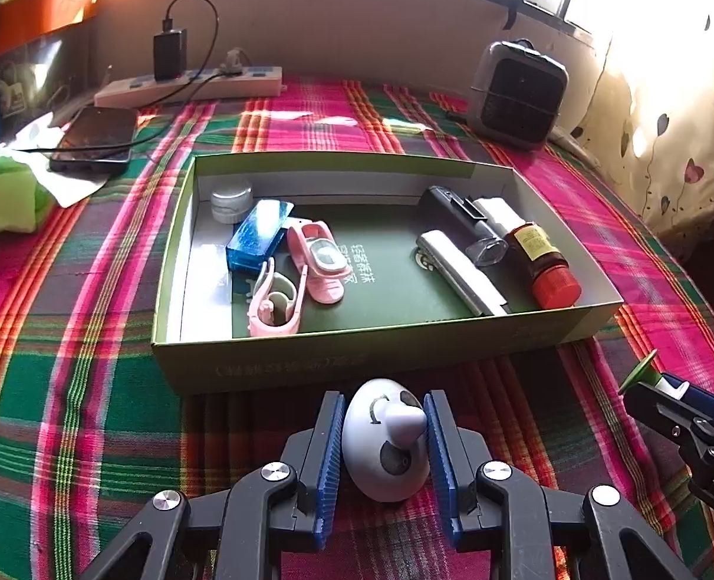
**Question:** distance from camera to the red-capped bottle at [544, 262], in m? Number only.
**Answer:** 0.193

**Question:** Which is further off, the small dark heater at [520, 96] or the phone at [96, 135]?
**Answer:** small dark heater

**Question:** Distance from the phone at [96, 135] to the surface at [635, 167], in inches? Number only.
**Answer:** 30.0

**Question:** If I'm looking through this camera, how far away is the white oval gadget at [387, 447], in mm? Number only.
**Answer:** 104

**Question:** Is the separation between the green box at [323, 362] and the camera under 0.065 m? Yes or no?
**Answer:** no

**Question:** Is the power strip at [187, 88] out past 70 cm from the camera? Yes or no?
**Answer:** no

